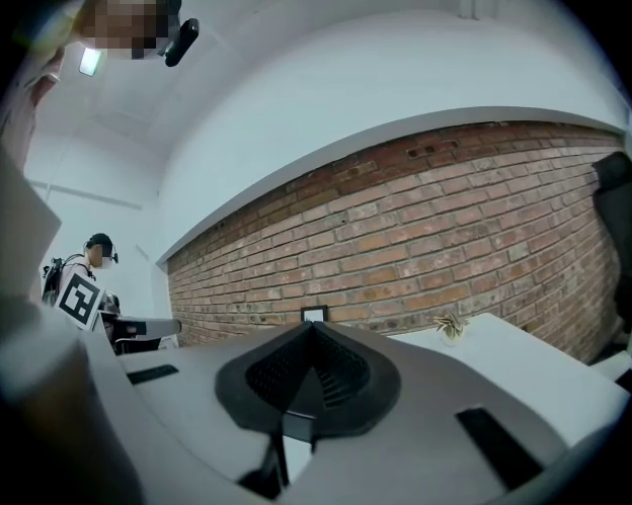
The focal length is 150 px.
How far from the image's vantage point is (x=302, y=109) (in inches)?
20.26

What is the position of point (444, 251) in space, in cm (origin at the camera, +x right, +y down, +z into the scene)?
(41.4, -0.1, 40.9)

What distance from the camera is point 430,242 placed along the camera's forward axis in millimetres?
429

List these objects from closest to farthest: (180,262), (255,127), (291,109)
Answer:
(291,109) < (255,127) < (180,262)

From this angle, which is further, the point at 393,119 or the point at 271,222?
the point at 271,222

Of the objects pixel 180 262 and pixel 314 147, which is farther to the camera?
pixel 180 262

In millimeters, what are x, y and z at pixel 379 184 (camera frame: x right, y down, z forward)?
(233, -250, 510)

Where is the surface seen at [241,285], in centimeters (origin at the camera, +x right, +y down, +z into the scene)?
(-39.5, 17.9, 76.0)

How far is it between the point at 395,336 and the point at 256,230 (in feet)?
2.462

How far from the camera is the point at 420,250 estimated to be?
442mm

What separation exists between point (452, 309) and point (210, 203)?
116.6 centimetres

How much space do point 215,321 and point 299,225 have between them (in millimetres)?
848

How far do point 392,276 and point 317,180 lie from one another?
19.03 inches

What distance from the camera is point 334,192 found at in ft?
1.908

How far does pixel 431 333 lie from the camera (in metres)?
0.372

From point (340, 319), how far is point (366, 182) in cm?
52.1

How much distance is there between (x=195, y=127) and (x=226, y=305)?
184.8 centimetres

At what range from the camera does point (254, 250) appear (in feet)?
2.416

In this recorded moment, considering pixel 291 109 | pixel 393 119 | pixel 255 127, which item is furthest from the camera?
pixel 255 127

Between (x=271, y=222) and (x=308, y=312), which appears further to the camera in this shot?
(x=271, y=222)

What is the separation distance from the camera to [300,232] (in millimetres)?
634

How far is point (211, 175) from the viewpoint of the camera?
75.6 centimetres

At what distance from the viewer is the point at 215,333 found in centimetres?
85.4
